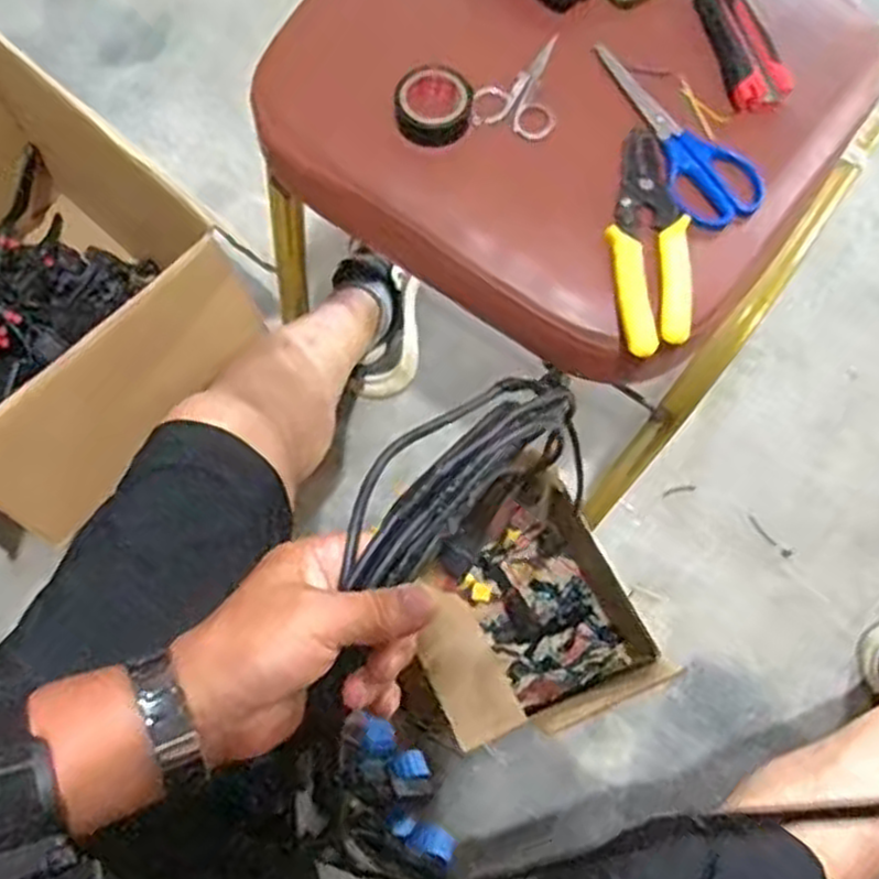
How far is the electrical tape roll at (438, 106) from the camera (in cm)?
55.4
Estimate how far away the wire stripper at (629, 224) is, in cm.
53.0
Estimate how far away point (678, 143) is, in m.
0.553
